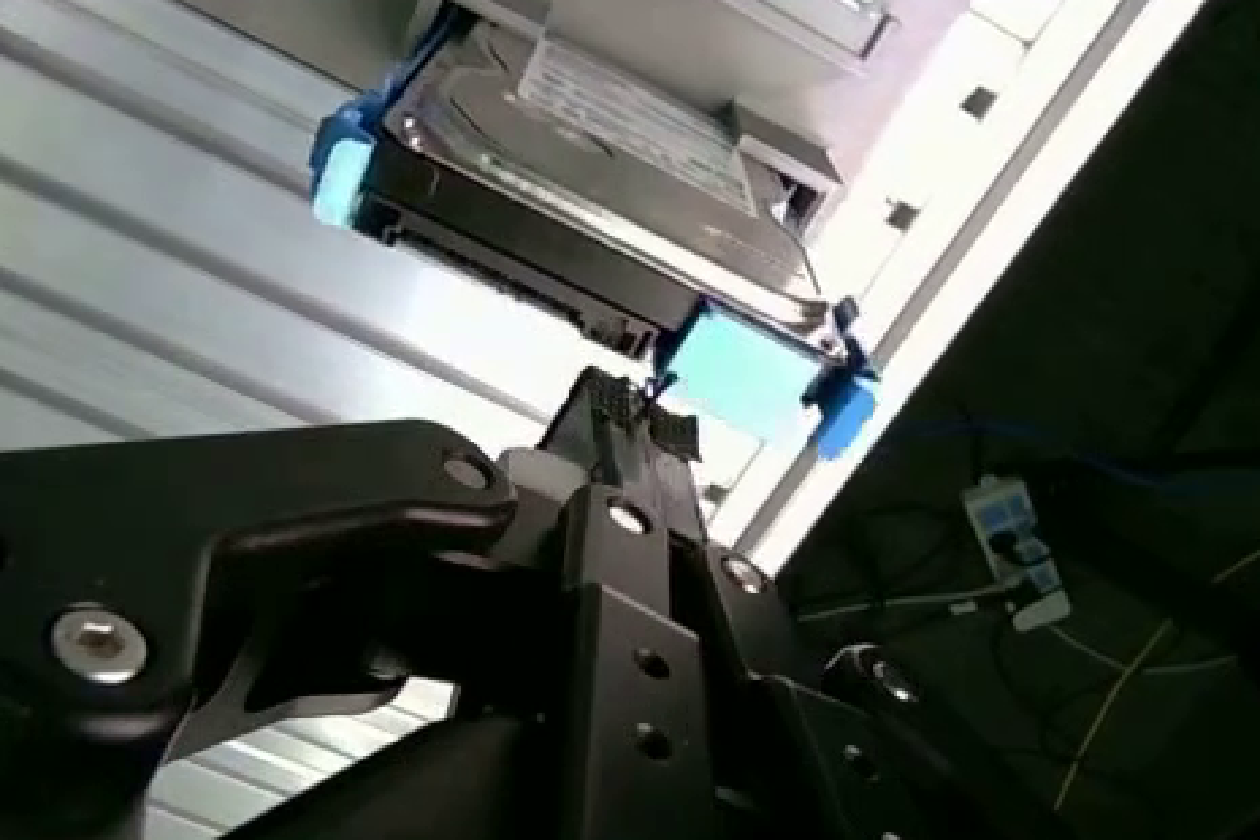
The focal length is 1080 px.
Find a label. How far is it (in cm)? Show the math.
Location: (573, 88)
Edge pixels: (530, 65), (747, 177)
Size in pixels = √((747 - 530)² + (177 - 65)²) = 244 px
Physical size ≈ 6.1 cm
Distance from the camera = focal length · physical size / size in pixels = 1080 · 6.1 / 244 = 27.0 cm
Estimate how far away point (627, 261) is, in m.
0.202
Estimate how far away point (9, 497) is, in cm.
7.9
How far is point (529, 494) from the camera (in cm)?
12.9
